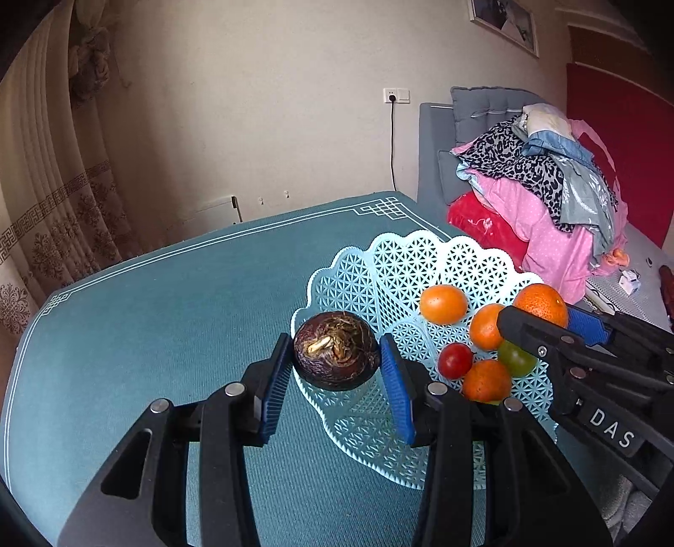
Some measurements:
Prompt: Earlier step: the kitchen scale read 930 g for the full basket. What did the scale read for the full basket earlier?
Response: 930 g

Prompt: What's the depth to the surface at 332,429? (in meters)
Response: ~0.112m

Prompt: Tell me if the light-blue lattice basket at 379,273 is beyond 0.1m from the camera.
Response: Yes

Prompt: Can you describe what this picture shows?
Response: A gripper holds a dark round fruit over a table with a light-blue basket of fruit, with a heap of clothes on a bed in the background.

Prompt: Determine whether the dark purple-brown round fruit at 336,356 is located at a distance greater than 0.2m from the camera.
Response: No

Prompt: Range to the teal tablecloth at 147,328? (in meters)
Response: ~0.238m

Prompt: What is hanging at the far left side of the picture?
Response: A patterned curtain

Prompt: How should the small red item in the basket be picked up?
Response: Grip it gently from both sides so it doesn't get squashed.

